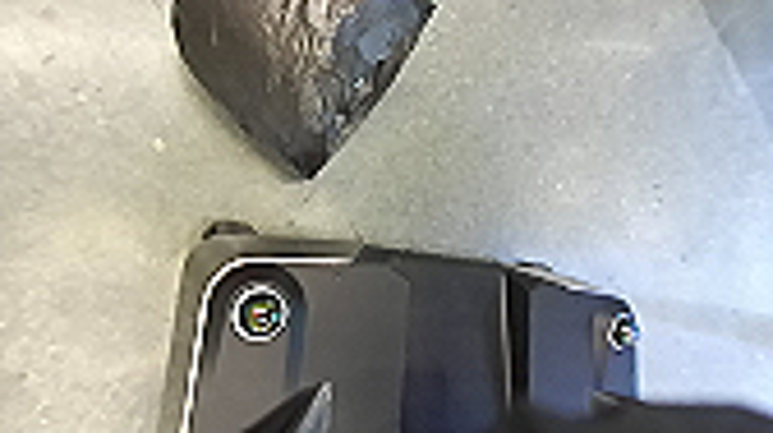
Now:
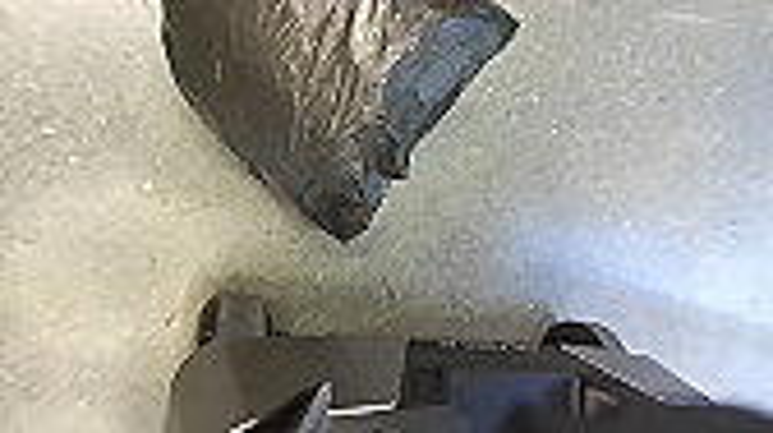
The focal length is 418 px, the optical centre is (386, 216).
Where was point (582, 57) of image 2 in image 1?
[506, 48]
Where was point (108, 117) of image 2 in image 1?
[127, 88]
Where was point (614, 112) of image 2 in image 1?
[538, 93]
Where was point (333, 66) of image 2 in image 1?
[296, 26]
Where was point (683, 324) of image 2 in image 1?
[621, 276]
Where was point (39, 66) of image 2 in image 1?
[76, 50]
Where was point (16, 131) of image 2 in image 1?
[57, 98]
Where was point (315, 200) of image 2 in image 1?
[289, 136]
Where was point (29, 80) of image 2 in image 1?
[69, 60]
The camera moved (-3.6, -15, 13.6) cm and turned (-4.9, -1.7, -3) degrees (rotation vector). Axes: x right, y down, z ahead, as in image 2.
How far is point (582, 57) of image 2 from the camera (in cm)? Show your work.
In image 1: (506, 48)
Lens distortion: small
Without the rotation = (506, 48) rotated by (4.9, 1.7, 3) degrees = (535, 10)
Parallax in x = 535 - 582 = -47 px
Pixels from centre = 535 - 386 = 149 px
Depth = (focal length * move right - pixels from centre * move ahead) / parallax = (418 * (-3.6) - 149 * 13.6) / (-47) = (-1504.8 - 2026.4) / (-47) = -3531.2 / (-47) = 75.1 cm
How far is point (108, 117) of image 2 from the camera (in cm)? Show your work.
In image 1: (127, 88)
Lens distortion: small
Without the rotation = (127, 88) rotated by (4.9, 1.7, 3) degrees = (144, 37)
Parallax in y = 37 - 117 = -80 px
Pixels from centre = 37 - 216 = -179 px
Depth = (focal length * move down - pixels from centre * move ahead) / parallax = (418 * (-15) - (-179) * 13.6) / (-80) = (-6270 - (-2434.4)) / (-80) = -3835.6 / (-80) = 47.9 cm
